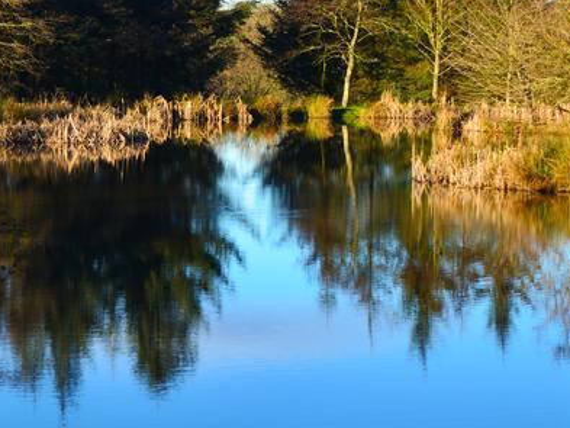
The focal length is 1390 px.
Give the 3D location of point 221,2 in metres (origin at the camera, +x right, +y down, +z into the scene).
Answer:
(-1.92, -6.37, 41.43)

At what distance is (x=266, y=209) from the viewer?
63.2ft

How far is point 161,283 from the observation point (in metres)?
13.1

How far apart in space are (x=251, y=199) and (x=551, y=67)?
6.90 metres

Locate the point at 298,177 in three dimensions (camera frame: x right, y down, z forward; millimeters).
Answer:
(225, -628, 23925)

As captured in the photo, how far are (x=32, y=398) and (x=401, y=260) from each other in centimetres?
651

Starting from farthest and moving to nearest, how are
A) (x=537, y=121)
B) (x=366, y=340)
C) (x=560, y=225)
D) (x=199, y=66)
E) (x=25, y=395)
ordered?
(x=199, y=66)
(x=537, y=121)
(x=560, y=225)
(x=366, y=340)
(x=25, y=395)

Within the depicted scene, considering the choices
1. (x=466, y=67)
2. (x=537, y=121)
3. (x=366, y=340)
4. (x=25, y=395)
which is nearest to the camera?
(x=25, y=395)

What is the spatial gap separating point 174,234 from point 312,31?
2619cm

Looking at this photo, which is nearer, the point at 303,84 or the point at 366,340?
the point at 366,340

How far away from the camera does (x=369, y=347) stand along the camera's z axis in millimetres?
10664

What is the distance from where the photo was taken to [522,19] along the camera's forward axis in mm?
28146

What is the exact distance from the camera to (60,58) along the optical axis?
34.5 metres

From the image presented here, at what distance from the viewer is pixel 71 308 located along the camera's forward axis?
11.5 meters

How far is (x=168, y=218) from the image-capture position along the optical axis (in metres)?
17.9

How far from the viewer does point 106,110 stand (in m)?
31.8

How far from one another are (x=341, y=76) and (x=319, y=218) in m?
25.0

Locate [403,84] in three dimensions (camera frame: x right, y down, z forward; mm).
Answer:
(3561, -3862, 41350)

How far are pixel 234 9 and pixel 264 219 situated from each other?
24.2m

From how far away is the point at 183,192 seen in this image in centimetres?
2104

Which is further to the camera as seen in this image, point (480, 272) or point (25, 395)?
point (480, 272)

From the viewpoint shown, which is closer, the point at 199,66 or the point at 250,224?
the point at 250,224

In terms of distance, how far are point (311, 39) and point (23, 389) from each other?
34.2 meters
